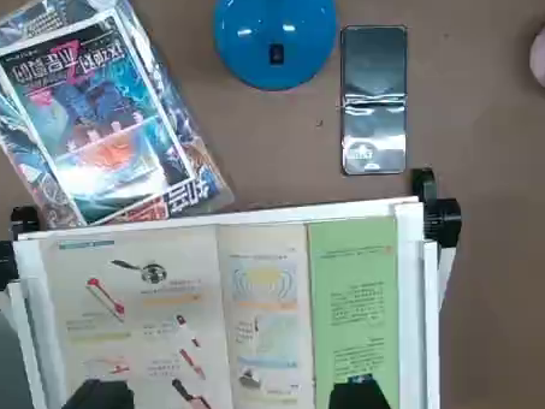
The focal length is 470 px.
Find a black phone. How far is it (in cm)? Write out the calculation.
Location: (372, 98)
Opposite edges: (374, 25), (374, 175)
Span in the image = 175 − 25 = 150 px
Actual span ≈ 16.8 cm
Depth = focal length × actual span / span in the image = 470 × 16.8 / 150 = 52.6 cm
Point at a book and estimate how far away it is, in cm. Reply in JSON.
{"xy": [235, 325], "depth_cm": 44.7}
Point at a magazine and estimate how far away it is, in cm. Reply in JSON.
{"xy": [90, 98], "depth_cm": 51.7}
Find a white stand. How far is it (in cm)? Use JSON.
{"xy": [433, 313], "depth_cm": 46.1}
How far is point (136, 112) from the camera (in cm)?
53.1
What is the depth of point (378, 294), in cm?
43.3
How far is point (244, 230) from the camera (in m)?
0.424
